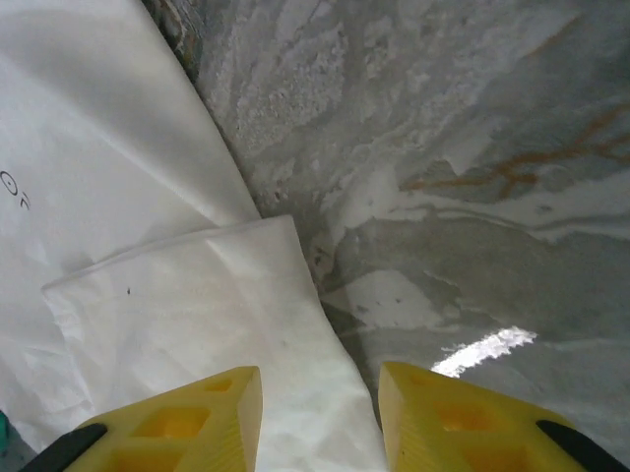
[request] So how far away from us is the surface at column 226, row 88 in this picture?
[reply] 10.7 centimetres
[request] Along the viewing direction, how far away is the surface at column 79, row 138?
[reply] 14.9 centimetres
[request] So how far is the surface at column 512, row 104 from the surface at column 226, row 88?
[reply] 7.3 centimetres
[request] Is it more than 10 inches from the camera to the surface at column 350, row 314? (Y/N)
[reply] N
